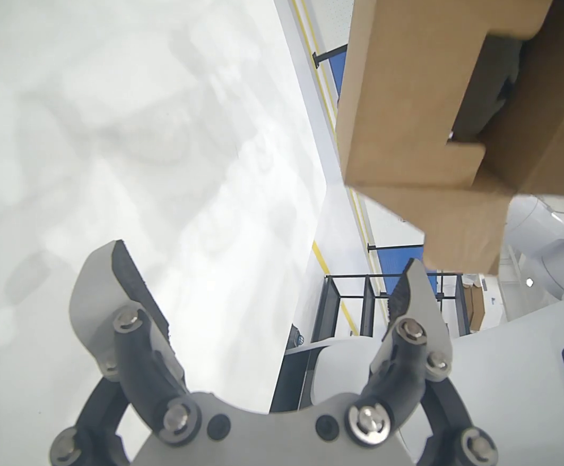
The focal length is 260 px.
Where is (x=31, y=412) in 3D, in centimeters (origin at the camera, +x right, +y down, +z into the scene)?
(-14.9, 10.5, 12.8)

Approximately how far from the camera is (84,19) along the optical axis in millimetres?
181

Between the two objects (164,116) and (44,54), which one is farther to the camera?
(164,116)

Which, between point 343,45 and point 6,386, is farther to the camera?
point 343,45

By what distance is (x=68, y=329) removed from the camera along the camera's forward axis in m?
0.155

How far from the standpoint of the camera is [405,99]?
97mm

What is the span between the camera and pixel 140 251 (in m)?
0.210

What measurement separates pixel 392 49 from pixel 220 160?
259 millimetres

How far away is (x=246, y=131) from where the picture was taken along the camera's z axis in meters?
0.378

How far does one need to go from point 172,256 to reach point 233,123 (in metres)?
0.208

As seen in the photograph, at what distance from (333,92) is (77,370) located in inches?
133.96

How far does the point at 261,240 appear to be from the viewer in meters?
0.395

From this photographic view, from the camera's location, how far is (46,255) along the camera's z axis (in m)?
0.150

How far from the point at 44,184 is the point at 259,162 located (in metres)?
0.289

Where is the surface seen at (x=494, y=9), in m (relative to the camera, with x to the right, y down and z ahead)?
(0.068, -0.072, 0.078)

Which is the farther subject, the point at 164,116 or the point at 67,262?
the point at 164,116

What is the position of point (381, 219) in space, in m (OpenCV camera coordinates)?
(1.486, -0.196, 3.814)

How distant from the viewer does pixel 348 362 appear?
1.751ft

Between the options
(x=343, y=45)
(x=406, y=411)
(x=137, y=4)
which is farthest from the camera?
(x=343, y=45)

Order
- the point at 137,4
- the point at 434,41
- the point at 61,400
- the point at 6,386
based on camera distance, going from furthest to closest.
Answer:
the point at 137,4
the point at 61,400
the point at 6,386
the point at 434,41

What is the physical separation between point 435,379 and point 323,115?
324.6 cm

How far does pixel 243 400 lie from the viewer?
12.47 inches

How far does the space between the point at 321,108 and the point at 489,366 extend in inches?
119.00
